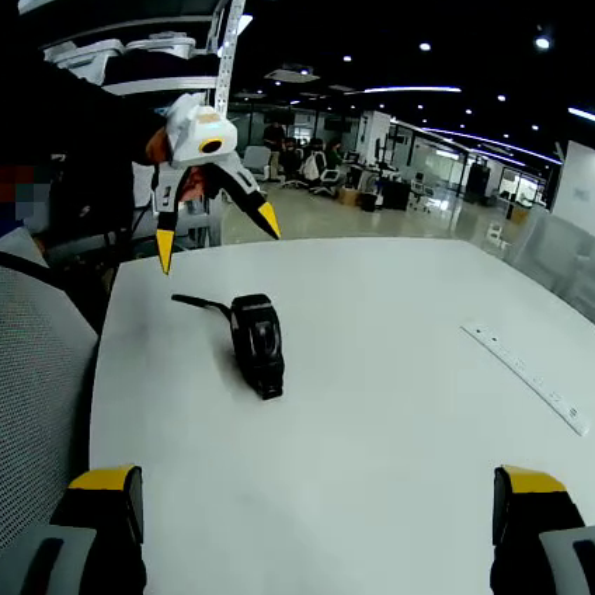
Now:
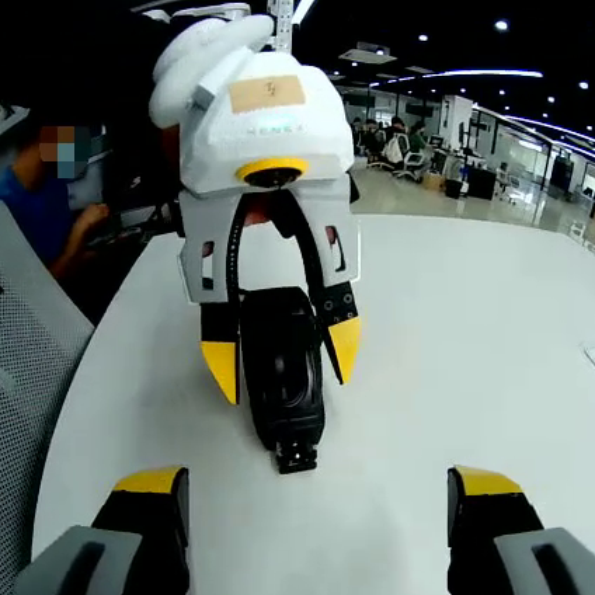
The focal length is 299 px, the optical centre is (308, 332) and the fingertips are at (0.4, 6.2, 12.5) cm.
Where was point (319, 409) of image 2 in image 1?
[281, 359]
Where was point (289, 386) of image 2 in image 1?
[268, 342]
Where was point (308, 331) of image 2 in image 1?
[272, 314]
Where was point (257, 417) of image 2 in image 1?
[244, 368]
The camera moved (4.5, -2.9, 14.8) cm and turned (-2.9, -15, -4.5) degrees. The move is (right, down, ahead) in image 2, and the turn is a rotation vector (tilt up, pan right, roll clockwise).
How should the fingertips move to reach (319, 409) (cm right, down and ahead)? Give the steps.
Same point in image 1: (281, 359)
Lens distortion: small
Corrected for the turn = (281, 359) rotated by (2.9, 15, 4.5) degrees = (358, 345)
Parallax in y = 345 - 409 = -64 px
Pixels from centre = 345 - 332 = 13 px
Depth = (focal length * move down - pixels from centre * move ahead) / parallax = (299 * (-2.9) - 13 * 14.8) / (-64) = (-867.1 - 192.4) / (-64) = -1059.5 / (-64) = 16.6 cm
Right of the camera = (x - centre x) * depth / focal length = (319 - 308) * 16.6 / 299 = 0.6 cm
Down from the camera = (y - centre y) * depth / focal length = (409 - 332) * 16.6 / 299 = 4.3 cm
Offset = (right, down, depth) - fingertips = (0.6, 4.3, 16.6) - (0.4, 6.2, 12.5) = (0.2, -1.9, 4.1) cm
Between the fingers? no
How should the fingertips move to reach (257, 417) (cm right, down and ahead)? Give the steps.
Same point in image 1: (244, 368)
Lens distortion: small
Corrected for the turn = (244, 368) rotated by (2.9, 15, 4.5) degrees = (321, 350)
Parallax in y = 350 - 417 = -67 px
Pixels from centre = 350 - 332 = 18 px
Depth = (focal length * move down - pixels from centre * move ahead) / parallax = (299 * (-2.9) - 18 * 14.8) / (-67) = (-867.1 - 266.4) / (-67) = -1133.5 / (-67) = 16.9 cm
Right of the camera ~ -3.0 cm
Down from the camera ~ 5.0 cm
Offset = (right, down, depth) - fingertips = (-3.0, 5.0, 16.9) - (0.4, 6.2, 12.5) = (-3.4, -1.2, 4.4) cm
Between the fingers? no
